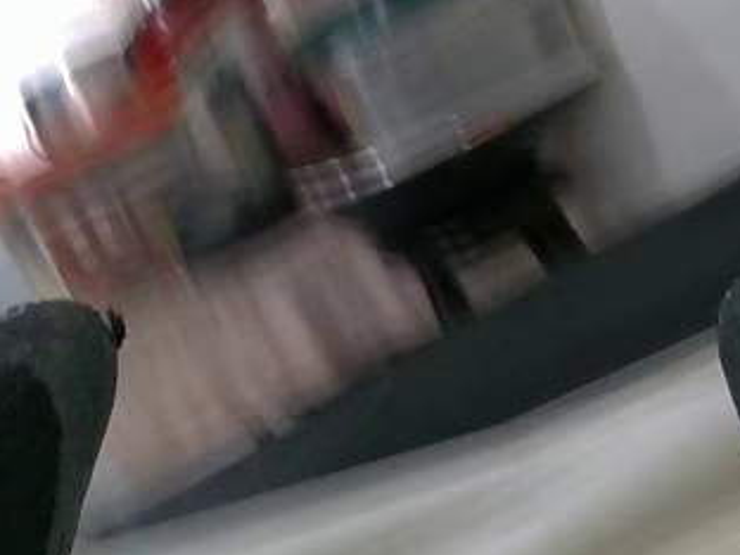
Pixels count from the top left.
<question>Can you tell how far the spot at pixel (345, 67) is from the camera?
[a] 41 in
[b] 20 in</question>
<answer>a</answer>
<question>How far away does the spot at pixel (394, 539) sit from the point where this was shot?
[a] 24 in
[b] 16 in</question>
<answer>b</answer>
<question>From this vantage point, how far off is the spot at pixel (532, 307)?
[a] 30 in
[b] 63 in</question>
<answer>a</answer>
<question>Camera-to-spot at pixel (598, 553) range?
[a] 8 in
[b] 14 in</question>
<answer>b</answer>
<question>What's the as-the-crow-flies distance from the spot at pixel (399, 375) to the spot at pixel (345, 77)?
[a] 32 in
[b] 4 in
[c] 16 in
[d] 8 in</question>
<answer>c</answer>
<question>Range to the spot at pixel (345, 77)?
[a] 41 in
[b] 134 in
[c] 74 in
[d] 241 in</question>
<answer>a</answer>
